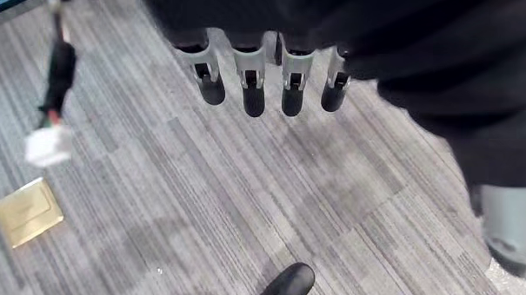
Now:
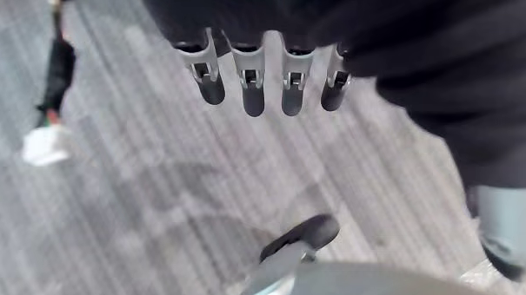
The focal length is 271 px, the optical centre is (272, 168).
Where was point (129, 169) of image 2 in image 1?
[208, 153]
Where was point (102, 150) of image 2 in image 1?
[181, 138]
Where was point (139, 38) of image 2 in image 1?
hidden
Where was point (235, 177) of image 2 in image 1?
[304, 153]
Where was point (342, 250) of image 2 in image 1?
[413, 211]
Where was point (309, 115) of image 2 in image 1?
[362, 96]
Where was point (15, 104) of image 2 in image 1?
[98, 104]
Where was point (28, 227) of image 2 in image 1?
[114, 214]
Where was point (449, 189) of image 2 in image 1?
hidden
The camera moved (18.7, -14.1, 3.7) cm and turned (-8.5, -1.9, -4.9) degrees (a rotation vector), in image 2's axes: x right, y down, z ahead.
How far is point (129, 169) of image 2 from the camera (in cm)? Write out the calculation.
In image 1: (208, 153)
Lens distortion: small
Corrected for the turn = (208, 153) rotated by (8.5, 1.9, 4.9) degrees = (219, 107)
Disparity in x = 219 - 129 = 90 px
Pixels from centre = 219 - 272 = -53 px
Depth = (focal length * move right - pixels from centre * move ahead) / disparity = (271 * 18.7 - (-53) * 3.7) / 90 = (5067.7 - (-196.1)) / 90 = 5263.8 / 90 = 58.5 cm
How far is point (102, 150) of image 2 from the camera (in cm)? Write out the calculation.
In image 1: (181, 138)
Lens distortion: small
Corrected for the turn = (181, 138) rotated by (8.5, 1.9, 4.9) degrees = (193, 89)
Disparity in x = 193 - 102 = 91 px
Pixels from centre = 193 - 272 = -79 px
Depth = (focal length * move right - pixels from centre * move ahead) / disparity = (271 * 18.7 - (-79) * 3.7) / 91 = (5067.7 - (-292.3)) / 91 = 5360 / 91 = 58.9 cm
